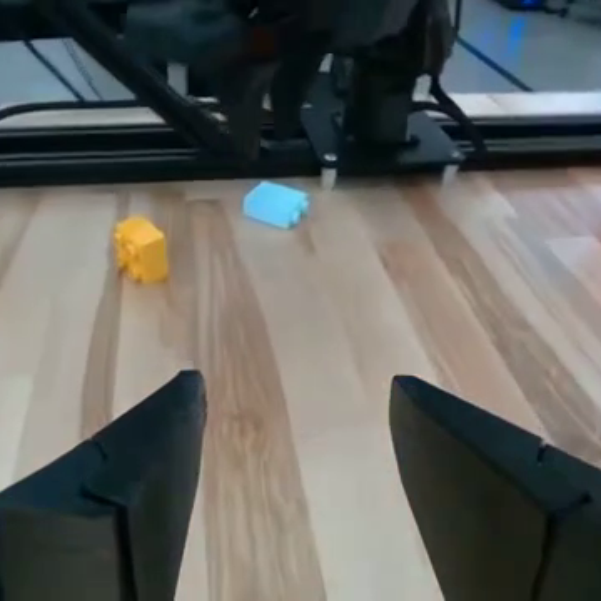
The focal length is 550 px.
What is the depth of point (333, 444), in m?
0.27
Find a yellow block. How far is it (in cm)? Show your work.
Position in the image: (141, 247)
Edge pixels: (140, 216), (140, 282)
Span in the image = 282 - 216 = 66 px
Actual span ≈ 4.4 cm
Distance = focal length · actual span / span in the image = 550 · 4.4 / 66 = 36.7 cm
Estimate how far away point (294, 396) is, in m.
0.29
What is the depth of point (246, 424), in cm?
27.6
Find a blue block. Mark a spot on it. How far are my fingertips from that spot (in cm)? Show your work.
Where the fingertips would meet: at (300, 395), depth ≈ 10.9 cm
Blue block: at (276, 206), depth ≈ 40.5 cm
Ahead = object depth - fingertip depth = 40.5 - 10.9 = 29.6 cm
Right of the fingertips ≈ 1.1 cm
Down from the fingertips ≈ -9.0 cm
Total distance = √(ahead² + right² + down²) = √(29.6² + 1.1² + (-9.0)²) = 31.0 cm
